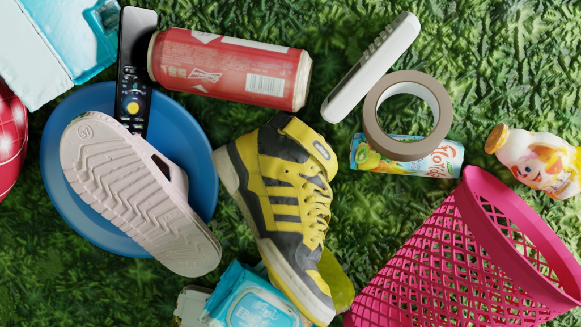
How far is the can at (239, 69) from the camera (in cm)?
56.3
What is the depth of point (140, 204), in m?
0.57
